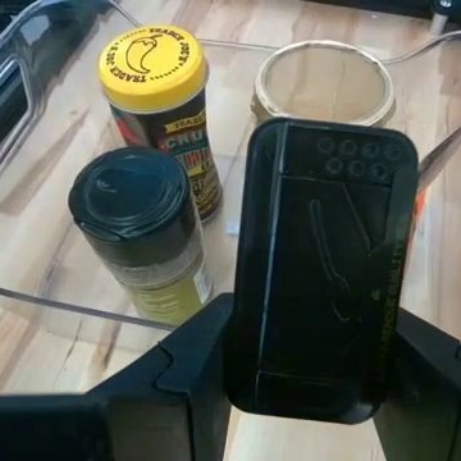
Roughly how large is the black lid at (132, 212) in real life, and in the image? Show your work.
Actual span ≈ 4.7 cm
Edges: (120, 148), (143, 265)
Span in the image = √((143 − 120)² + (265 − 148)²) = 119 px
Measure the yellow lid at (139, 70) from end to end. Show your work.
Actual span ≈ 4.6 cm
Edges: (100, 78), (203, 58)
Span in the image = √((203 − 100)² + (78 − 58)²) = 105 px
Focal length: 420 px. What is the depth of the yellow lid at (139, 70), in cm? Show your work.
Depth = focal length × actual span / span in the image = 420 × 4.6 / 105 = 18.4 cm
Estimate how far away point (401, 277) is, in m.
0.077
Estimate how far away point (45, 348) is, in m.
0.229
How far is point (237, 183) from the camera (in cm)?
28.8
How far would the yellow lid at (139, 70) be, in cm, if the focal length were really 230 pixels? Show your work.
Depth = focal length × actual span / span in the image = 230 × 4.6 / 105 = 10.1 cm
